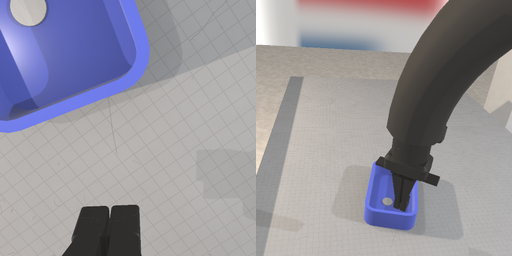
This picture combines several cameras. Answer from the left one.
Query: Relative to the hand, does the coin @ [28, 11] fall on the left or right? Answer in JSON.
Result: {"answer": "left"}
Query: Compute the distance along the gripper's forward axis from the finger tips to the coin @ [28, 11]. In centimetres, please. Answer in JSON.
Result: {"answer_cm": 9.7}
